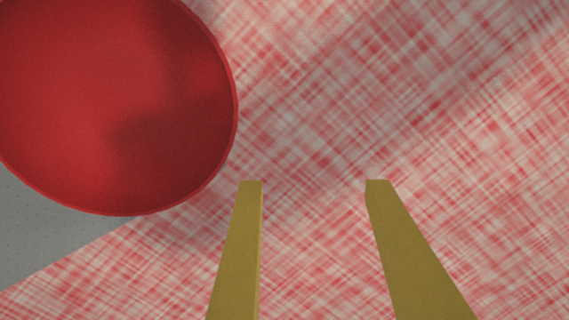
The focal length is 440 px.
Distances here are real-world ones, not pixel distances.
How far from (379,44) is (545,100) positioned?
15.2 centimetres

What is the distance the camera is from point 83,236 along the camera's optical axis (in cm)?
39.5

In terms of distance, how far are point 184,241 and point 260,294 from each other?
97 mm

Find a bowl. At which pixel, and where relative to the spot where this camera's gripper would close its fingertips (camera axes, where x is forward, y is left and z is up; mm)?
(113,102), offset (220, 138, 51)

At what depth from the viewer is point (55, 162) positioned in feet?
1.078

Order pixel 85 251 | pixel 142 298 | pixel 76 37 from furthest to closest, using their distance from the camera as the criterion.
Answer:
pixel 142 298 > pixel 85 251 > pixel 76 37

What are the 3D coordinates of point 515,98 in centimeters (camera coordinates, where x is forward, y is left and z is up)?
(36.3, -18.9, 5.1)

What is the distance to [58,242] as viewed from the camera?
0.395 meters

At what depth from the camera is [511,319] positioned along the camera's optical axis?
1.585 ft

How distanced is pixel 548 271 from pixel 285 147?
309 millimetres

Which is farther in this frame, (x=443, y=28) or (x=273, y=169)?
(x=273, y=169)

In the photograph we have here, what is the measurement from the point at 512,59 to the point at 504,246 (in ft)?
0.622

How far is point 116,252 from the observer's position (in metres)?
0.406

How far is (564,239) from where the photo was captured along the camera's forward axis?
436mm

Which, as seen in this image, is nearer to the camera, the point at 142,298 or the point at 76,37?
the point at 76,37

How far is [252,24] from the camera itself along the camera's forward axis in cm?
32.2

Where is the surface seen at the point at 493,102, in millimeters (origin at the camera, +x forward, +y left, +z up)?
(364, -172, 47)

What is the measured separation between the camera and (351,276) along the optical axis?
439mm
